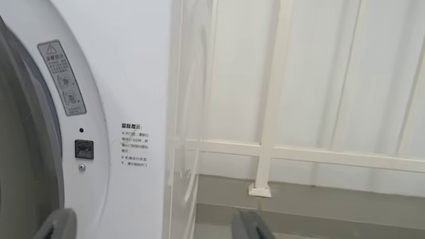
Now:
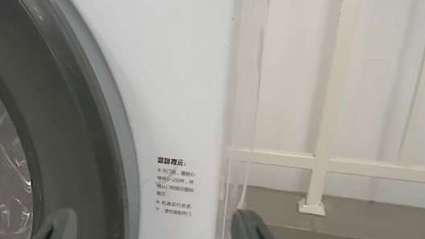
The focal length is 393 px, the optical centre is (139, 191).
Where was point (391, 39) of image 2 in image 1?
[324, 41]
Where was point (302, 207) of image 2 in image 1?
[251, 190]
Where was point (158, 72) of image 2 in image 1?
[119, 61]
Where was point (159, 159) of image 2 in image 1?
[123, 124]
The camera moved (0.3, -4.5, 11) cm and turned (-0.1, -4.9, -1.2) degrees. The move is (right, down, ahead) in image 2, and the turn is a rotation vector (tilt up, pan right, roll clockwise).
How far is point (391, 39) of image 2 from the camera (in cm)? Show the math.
Same point in image 1: (324, 41)
Lens distortion: too large to triangulate
Depth ≈ 106.3 cm
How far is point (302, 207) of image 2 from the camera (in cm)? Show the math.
Same point in image 1: (251, 190)
Lens distortion: small
Without the rotation = (251, 190) rotated by (0.1, 4.9, 1.2) degrees = (288, 192)
Shift in y = 192 - 207 = -15 px
Pixels from centre = 192 - 191 = 1 px
Depth = (focal length · move down - pixels from centre · move ahead) / shift = (393 · (-4.5) - 1 · 11) / (-15) = (-1768.5 - 11) / (-15) = -1779.5 / (-15) = 118.6 cm
